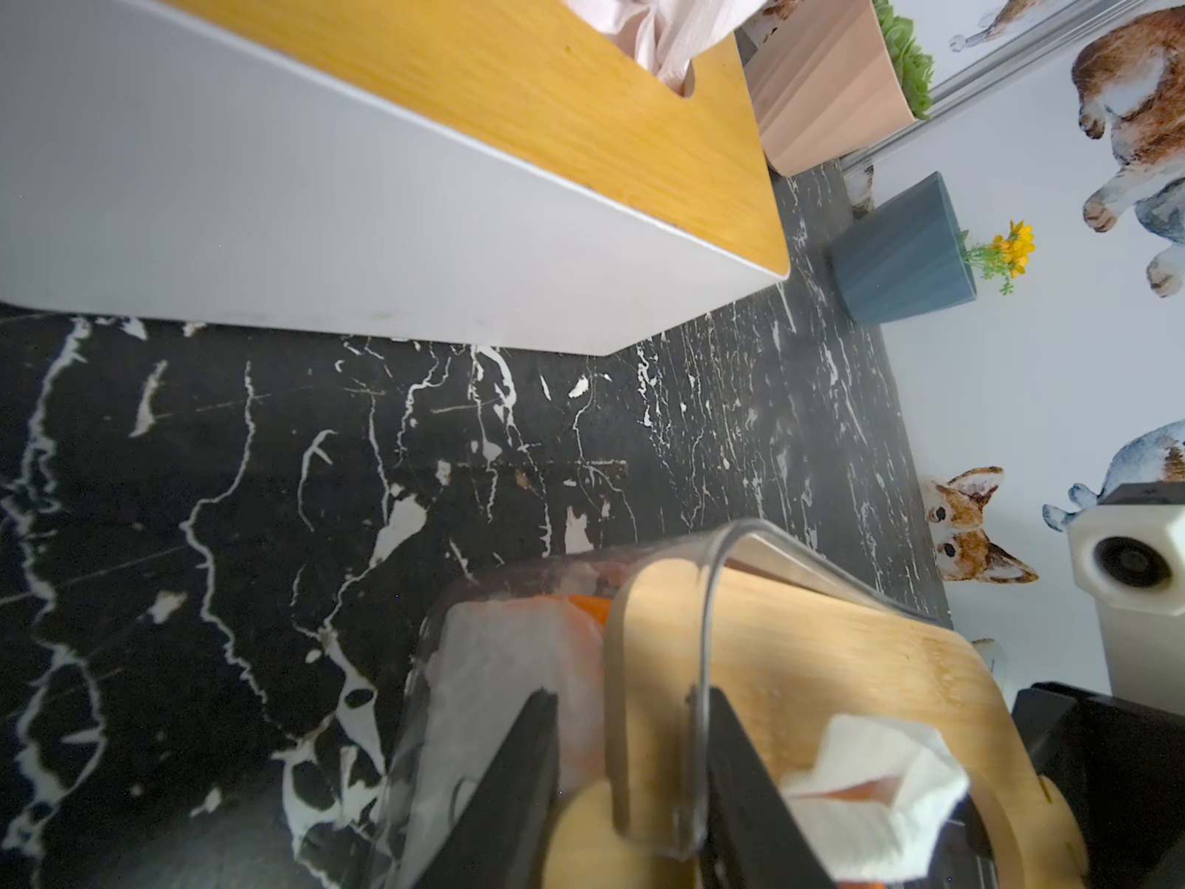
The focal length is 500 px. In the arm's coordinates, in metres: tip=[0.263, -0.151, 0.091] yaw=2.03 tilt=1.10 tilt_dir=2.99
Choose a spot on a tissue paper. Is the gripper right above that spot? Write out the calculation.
Tissue paper: at (662, 32)
Going straight down, the gripper lands at: (629, 715)
Gap right in the image ~ 0.007 m
Gap up in the image ~ 0.178 m
Image right, in the arm's axes = (cos(yaw), sin(yaw)) = (cos(2.03), sin(2.03)) = (-0.443, 0.896)
Image up, in the arm's axes = (-sin(yaw), cos(yaw)) = (-0.896, -0.443)
Move = gap right * image right + gap up * image up = 0.007 * (-0.443, 0.896) + 0.178 * (-0.896, -0.443) = (-0.163, -0.073) m
New position = tip + move = (0.263, -0.151) + (-0.163, -0.073) = (0.100, -0.224) m
Length of the move = sqrt((-0.163)**2 + (-0.073)**2) = 0.179 m
Lined up (within 0.02 m)? 0.179 >= 0.02, so no
